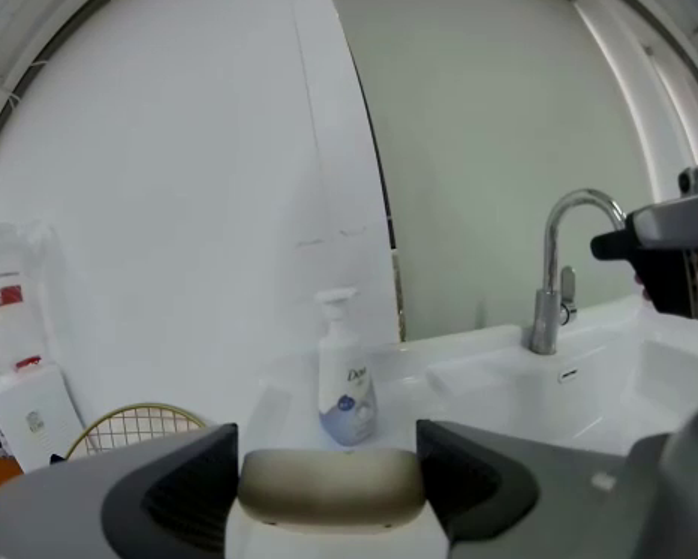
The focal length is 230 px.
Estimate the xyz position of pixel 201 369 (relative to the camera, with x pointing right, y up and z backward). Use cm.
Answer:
(-30.0, -17.7, -37.6)

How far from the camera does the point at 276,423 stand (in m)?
0.248

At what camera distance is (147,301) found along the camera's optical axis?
0.372m

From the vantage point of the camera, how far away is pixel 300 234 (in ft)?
1.221

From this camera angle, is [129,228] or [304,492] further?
[129,228]

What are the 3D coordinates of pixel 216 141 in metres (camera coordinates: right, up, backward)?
(-0.244, 0.277, -0.368)

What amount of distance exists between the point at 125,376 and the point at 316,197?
632 millimetres

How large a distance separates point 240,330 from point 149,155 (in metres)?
0.448

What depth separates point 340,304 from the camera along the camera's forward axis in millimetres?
205

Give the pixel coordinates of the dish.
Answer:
[330,483]

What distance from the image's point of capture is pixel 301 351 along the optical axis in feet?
1.229

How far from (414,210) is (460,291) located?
0.724 ft

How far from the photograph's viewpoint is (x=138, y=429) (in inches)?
13.32

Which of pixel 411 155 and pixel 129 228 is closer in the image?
pixel 129 228

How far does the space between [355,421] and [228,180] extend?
0.434m

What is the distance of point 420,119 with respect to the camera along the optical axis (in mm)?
524

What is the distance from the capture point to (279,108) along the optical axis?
36.8 cm

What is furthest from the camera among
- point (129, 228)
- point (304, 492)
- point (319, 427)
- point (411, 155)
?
point (411, 155)
